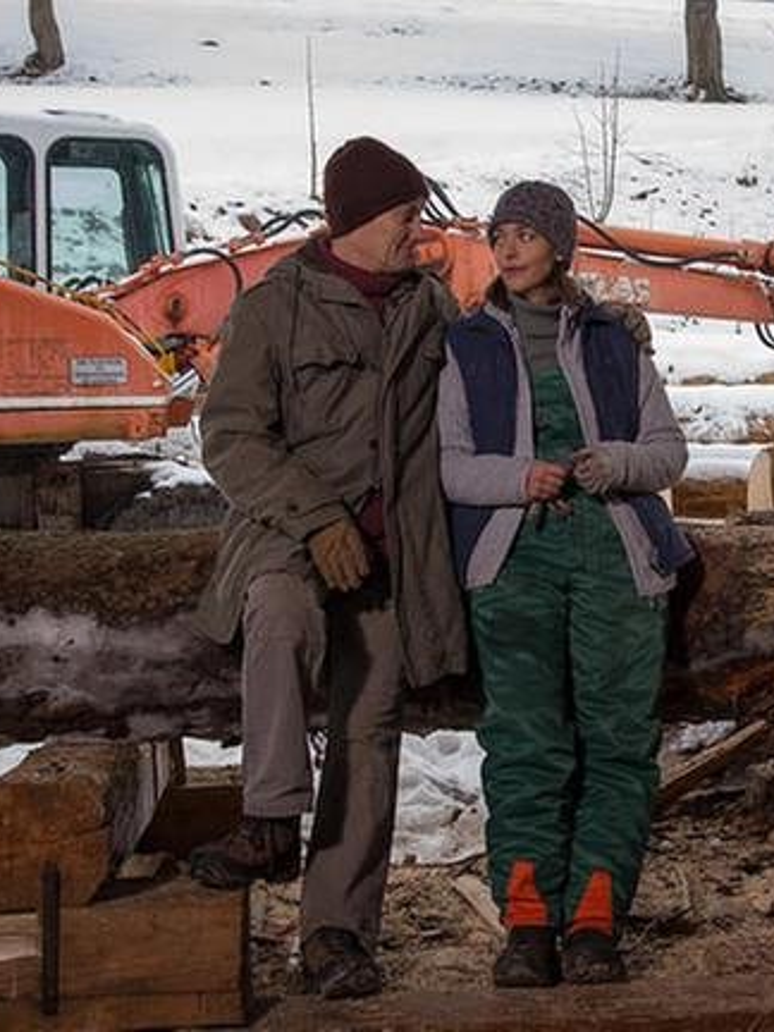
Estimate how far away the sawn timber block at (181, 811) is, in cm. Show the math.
Opposite edges: (135, 852), (237, 768)
True span ~ 35.1 cm
Apparent span = sqrt((237 - 135)**2 + (852 - 768)**2) = 132 px
Focal length ~ 2030 px
Depth = focal length * true span / apparent span = 2030 * 35.1 / 132 = 539.8 cm
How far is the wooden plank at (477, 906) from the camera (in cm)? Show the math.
Opposite edges: (458, 875), (505, 933)
True span ~ 20.0 cm
Apparent span = sqrt((505 - 458)**2 + (933 - 875)**2) = 75 px
Depth = focal length * true span / apparent span = 2030 * 20.0 / 75 = 541.3 cm
